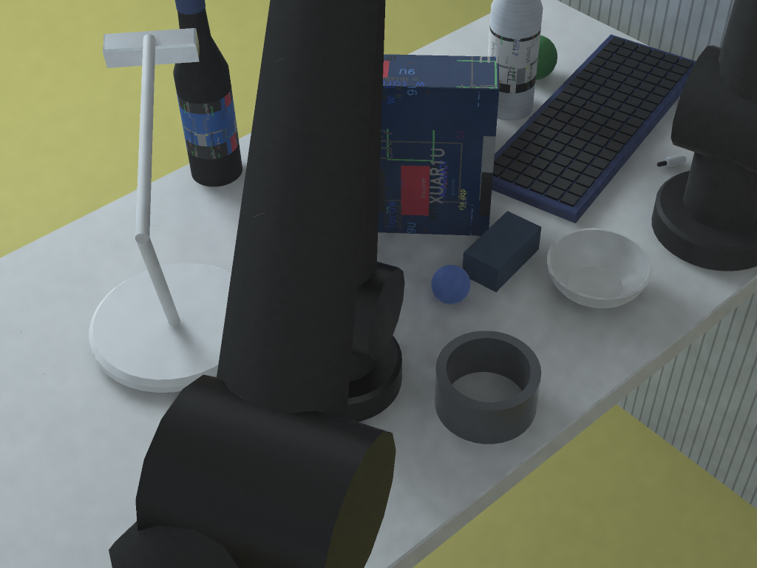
Depth of the block near (x=501, y=251) from the viewer in centimetres? A rough figure will do. Just the number. -> 108
I need to know if the bottle near (x=207, y=104) is closer than 90 centimetres to the camera. -> No.
Given 61 centimetres, is pixel (x=128, y=288) nearer the camera than that? -> No.
camera to the bowl near (x=599, y=267) distance pls
Answer in centimetres. A rough figure will do. Just the number. -> 110
